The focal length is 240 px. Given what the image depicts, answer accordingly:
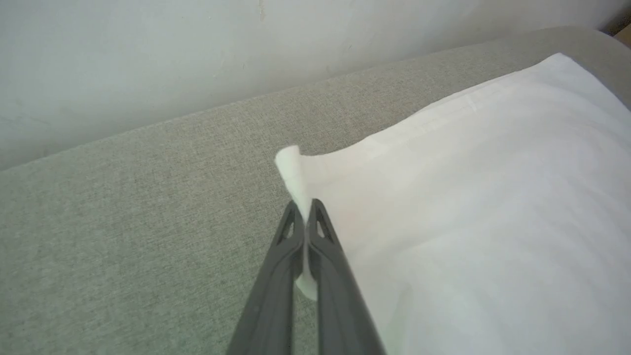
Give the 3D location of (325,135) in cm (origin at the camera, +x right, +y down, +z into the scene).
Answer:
(0.9, -2.8, 18.8)

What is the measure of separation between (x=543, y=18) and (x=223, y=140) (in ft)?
1.804

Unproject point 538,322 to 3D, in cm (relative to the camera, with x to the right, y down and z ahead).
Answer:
(12.4, 8.4, 12.6)

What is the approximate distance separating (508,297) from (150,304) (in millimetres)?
193

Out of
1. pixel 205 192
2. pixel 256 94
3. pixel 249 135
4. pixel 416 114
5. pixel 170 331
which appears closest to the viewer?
pixel 170 331

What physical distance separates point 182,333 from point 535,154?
0.275 m

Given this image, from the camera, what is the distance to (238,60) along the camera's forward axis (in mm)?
262

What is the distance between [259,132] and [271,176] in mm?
42

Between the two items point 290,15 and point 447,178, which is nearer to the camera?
point 447,178

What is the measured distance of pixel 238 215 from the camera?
0.147 meters

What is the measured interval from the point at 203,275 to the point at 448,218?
0.498 ft

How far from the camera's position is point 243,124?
7.51 inches

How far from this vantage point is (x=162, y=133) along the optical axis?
18.1 cm

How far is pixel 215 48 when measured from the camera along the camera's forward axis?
0.784ft

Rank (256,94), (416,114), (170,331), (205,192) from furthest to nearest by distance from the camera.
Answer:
(256,94) > (416,114) > (205,192) > (170,331)

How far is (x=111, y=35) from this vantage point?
0.635 ft

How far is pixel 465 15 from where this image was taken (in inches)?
12.39

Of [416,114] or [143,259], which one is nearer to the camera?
[143,259]

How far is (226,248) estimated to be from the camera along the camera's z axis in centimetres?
13.6

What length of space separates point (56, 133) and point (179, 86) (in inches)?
5.78

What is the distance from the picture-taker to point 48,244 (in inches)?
5.07

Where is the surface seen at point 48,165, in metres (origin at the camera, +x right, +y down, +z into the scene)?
(-0.183, -0.004, 0.158)

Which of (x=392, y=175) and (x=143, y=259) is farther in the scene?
(x=392, y=175)
